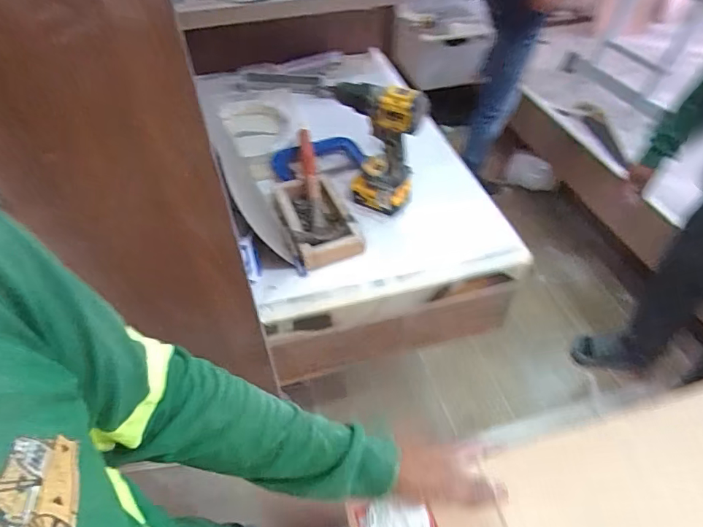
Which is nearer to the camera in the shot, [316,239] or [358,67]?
[316,239]

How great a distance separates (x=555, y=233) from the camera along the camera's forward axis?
6.932ft

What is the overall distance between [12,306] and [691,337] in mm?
1733

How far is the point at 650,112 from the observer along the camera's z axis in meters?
2.077

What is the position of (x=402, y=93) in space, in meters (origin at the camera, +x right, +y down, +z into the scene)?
(0.086, -0.289, 0.772)

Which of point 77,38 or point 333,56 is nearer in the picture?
point 77,38

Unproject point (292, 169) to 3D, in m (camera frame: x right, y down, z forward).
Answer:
(-0.130, -0.207, 1.006)

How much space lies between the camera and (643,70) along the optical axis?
7.609 ft

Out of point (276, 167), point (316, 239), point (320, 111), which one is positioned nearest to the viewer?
point (316, 239)

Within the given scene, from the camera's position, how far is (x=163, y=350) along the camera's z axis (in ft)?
1.422

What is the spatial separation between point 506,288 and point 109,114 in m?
0.745

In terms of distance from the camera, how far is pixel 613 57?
2.333 m

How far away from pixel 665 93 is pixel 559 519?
218.6 centimetres

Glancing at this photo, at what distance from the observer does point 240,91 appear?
1.271m

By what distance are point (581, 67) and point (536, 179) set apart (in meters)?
0.623

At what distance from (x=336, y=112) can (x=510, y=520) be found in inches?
41.86

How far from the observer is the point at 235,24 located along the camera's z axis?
3.487 feet

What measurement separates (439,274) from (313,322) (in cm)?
24.2

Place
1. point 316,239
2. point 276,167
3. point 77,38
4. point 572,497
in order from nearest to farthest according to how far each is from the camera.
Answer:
point 77,38, point 572,497, point 316,239, point 276,167

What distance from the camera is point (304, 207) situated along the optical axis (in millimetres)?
932

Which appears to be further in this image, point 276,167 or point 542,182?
point 542,182

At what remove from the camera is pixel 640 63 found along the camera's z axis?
7.690 feet

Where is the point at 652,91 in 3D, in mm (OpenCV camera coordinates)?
(1353, -775, 2049)
